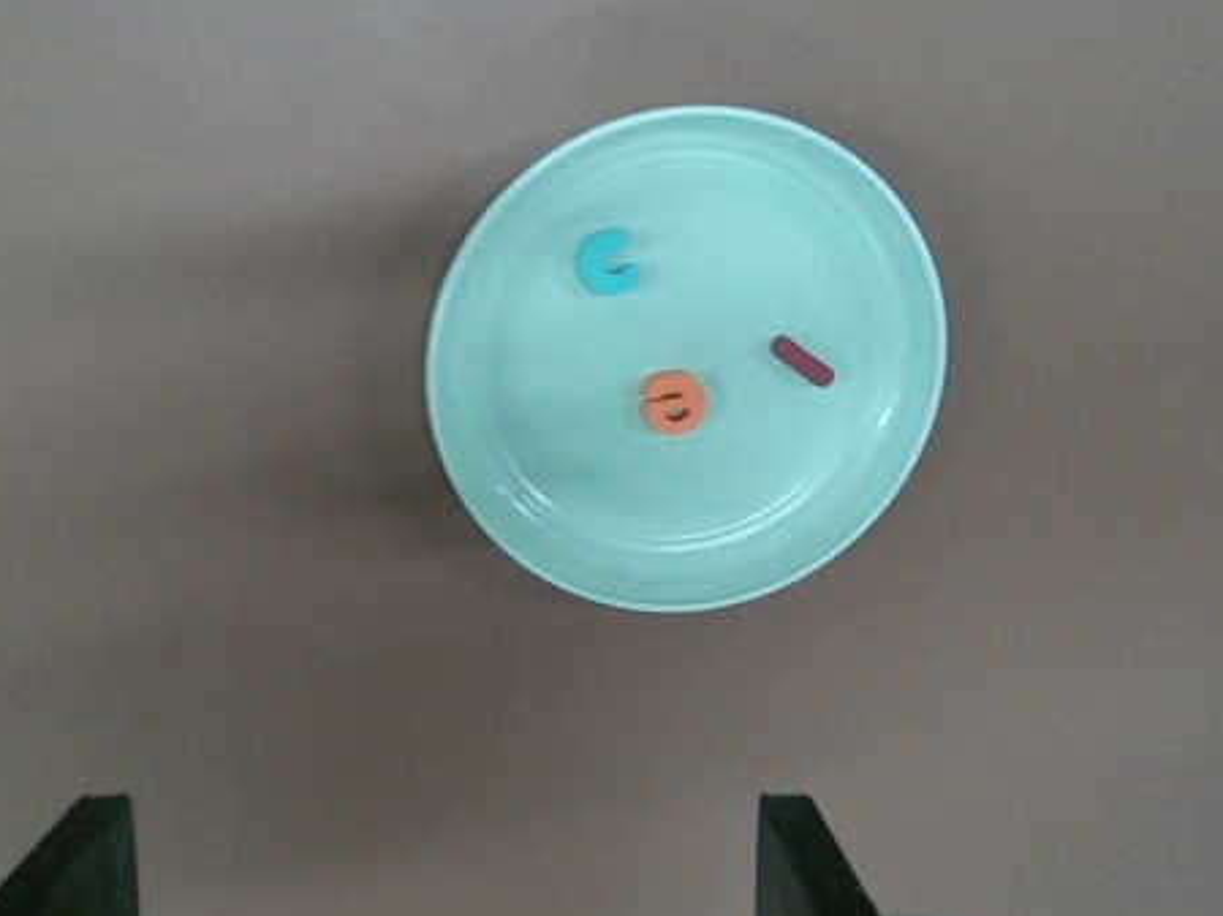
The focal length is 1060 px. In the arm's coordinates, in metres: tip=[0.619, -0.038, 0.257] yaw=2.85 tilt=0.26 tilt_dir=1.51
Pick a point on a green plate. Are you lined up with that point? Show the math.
Green plate: pixel (754, 237)
Going straight down, the gripper lands at: (447, 371)
Error right in the image ≈ 0.119 m
Error up in the image ≈ 0.042 m
Image right, in the arm's axes = (cos(yaw), sin(yaw)) = (cos(2.85), sin(2.85)) = (-0.958, 0.287)
Image up, in the arm's axes = (-sin(yaw), cos(yaw)) = (-0.287, -0.958)
Move = error right × image right + error up × image up = 0.119 × (-0.958, 0.287) + 0.042 × (-0.287, -0.958) = (-0.126, -0.006) m
New position = tip + move = (0.619, -0.038) + (-0.126, -0.006) = (0.493, -0.044) m
Length of the move = √((-0.126)² + (-0.006)²) = 0.126 m
Lined up (within 0.02 m)? 0.126 ≥ 0.02, so no
